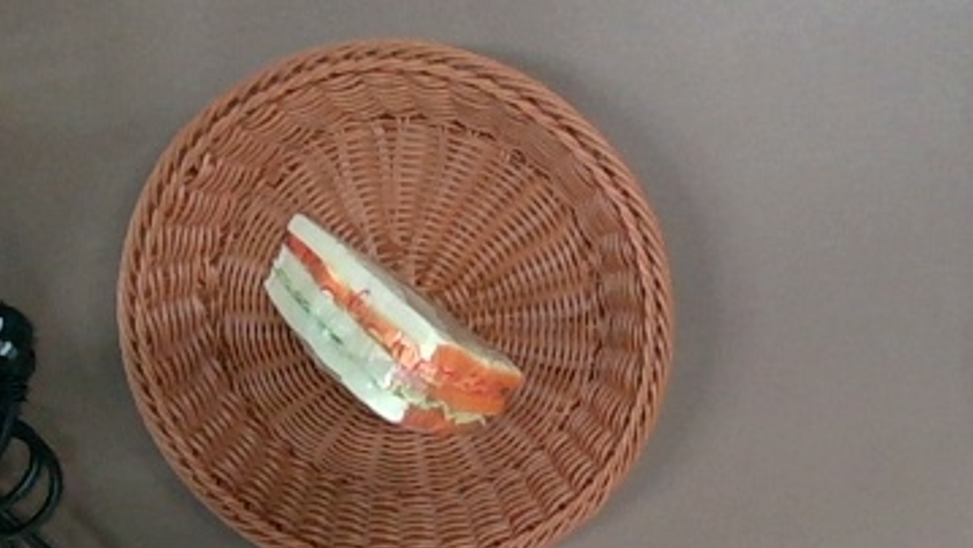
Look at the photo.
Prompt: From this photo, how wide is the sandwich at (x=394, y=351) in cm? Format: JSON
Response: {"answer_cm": 5.7}

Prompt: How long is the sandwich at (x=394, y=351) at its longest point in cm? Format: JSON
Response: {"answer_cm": 14.2}

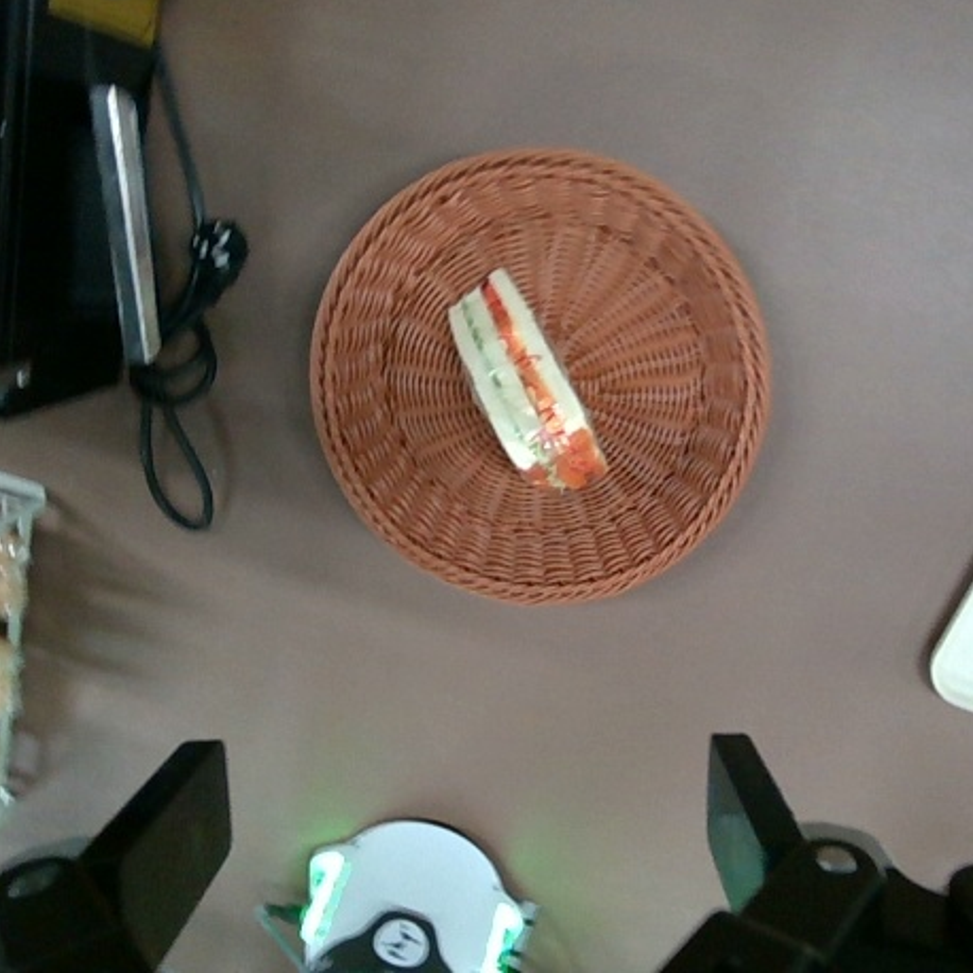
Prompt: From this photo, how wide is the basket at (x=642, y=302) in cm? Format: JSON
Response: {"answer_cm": 29.0}

